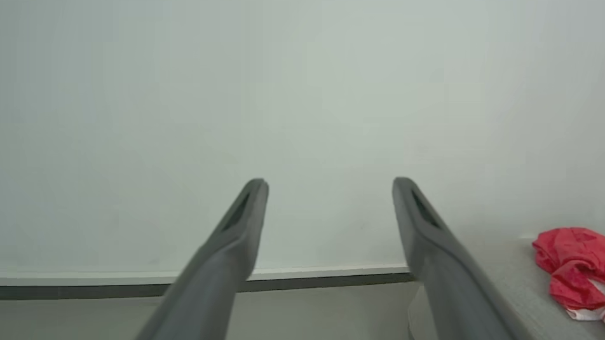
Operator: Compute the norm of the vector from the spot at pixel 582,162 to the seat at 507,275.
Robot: around 68.9 cm
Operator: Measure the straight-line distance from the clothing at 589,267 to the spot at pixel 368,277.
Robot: around 53.8 cm
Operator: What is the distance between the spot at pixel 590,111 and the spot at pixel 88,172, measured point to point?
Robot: around 123.4 cm
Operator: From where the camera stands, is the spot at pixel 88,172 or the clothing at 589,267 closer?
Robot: the clothing at 589,267
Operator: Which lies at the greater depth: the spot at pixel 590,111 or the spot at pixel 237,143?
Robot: the spot at pixel 590,111
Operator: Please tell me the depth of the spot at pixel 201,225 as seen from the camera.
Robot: around 67.0 cm
